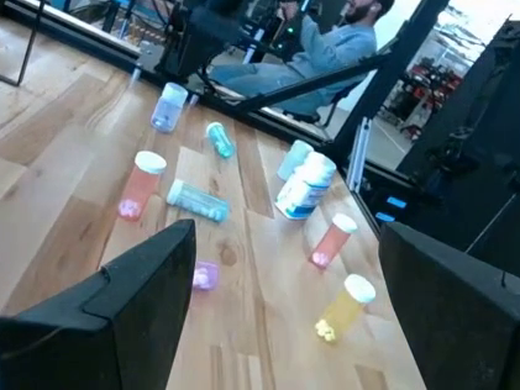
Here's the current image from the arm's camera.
**how far r the fingers from the white bottle @ x=301, y=193
Answer in mm. Tell me briefly.**
I'd put it at 399 mm.

**my fingertips and the white cap @ x=151, y=162, less than 450 mm apart?**
yep

